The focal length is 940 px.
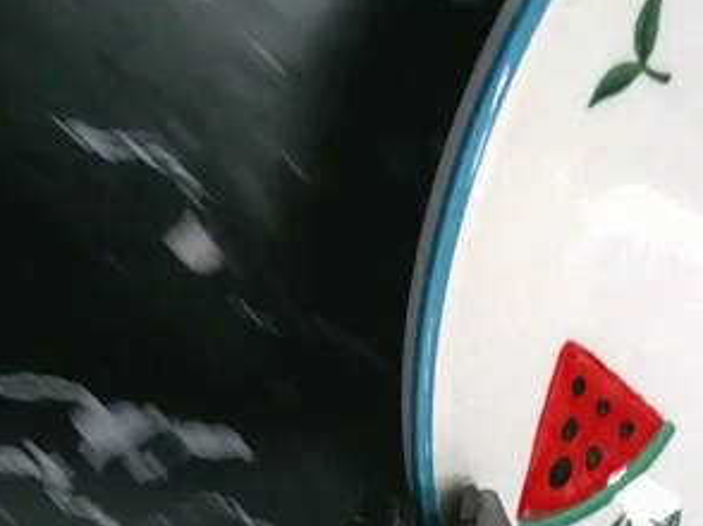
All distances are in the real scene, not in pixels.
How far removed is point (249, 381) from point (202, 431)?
11 millimetres

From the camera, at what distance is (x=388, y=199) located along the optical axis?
0.147 meters

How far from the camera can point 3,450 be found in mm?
139

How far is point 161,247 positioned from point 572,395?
0.070 meters

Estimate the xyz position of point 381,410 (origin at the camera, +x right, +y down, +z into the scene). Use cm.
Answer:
(0.5, 2.6, 16.0)

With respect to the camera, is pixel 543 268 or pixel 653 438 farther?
pixel 653 438

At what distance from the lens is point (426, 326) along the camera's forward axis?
129mm

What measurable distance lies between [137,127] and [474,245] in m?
0.049

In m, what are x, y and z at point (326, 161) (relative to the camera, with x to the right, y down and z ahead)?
(-0.003, -0.015, 0.141)

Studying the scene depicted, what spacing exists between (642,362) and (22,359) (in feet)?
0.328

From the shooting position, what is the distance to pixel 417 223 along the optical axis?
150mm

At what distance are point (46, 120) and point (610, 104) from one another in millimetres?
79

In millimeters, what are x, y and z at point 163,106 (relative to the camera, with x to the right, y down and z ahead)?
(-24, -20, 131)

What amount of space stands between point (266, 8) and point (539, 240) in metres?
0.051

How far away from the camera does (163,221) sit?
0.136 m

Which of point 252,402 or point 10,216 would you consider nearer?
point 10,216

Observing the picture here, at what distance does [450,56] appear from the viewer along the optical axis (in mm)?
143

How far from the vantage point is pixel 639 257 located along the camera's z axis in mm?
153

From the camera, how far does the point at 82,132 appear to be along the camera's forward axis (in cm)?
12.9

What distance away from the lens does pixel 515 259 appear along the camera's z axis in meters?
0.141
